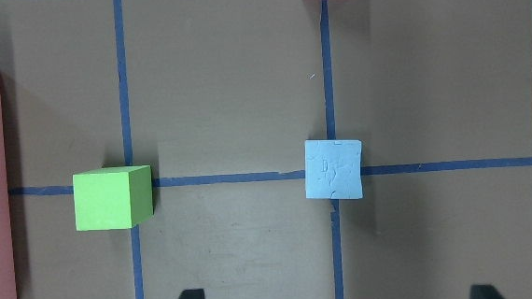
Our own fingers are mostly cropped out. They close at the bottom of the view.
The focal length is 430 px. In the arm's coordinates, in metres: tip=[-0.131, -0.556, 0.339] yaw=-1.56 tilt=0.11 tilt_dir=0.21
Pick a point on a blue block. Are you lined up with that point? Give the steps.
Blue block: pixel (332, 162)
Going straight down, the gripper lands at: (322, 195)
Gap right in the picture ~ 0.011 m
Gap up in the picture ~ 0.034 m
Picture right, in the arm's axes = (cos(yaw), sin(yaw)) = (cos(-1.56), sin(-1.56)) = (0.011, -1.000)
Picture up, in the arm's axes = (-sin(yaw), cos(yaw)) = (1.000, 0.011)
Move = gap right * picture right + gap up * picture up = 0.011 * (0.011, -1.000) + 0.034 * (1.000, 0.011) = (0.034, -0.011) m
Target = tip + move = (-0.131, -0.556) + (0.034, -0.011) = (-0.097, -0.567) m
Length of the move = sqrt(0.034**2 + (-0.011)**2) = 0.036 m
Lined up (within 0.02 m)? 0.036 >= 0.02, so no
